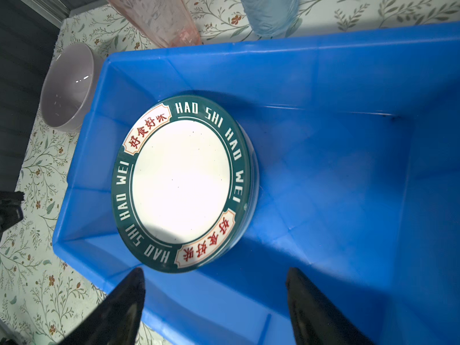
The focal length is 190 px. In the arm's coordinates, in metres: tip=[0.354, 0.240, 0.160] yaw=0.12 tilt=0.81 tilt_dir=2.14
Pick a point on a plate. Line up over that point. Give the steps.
Plate: at (184, 179)
Where the gripper would land: (266, 243)
Gap right in the picture ~ -0.096 m
Gap up in the picture ~ 0.073 m
Picture right, in the arm's axes = (cos(yaw), sin(yaw)) = (cos(0.12), sin(0.12)) = (0.993, 0.120)
Picture up, in the arm's axes = (-sin(yaw), cos(yaw)) = (-0.120, 0.993)
Move = gap right * picture right + gap up * picture up = -0.096 * (0.993, 0.120) + 0.073 * (-0.120, 0.993) = (-0.104, 0.061) m
Goal = tip + move = (0.354, 0.240) + (-0.104, 0.061) = (0.250, 0.301) m
Length of the move = sqrt((-0.104)**2 + 0.061**2) = 0.121 m
Lined up to begin with (within 0.02 m)? 0.121 >= 0.02, so no
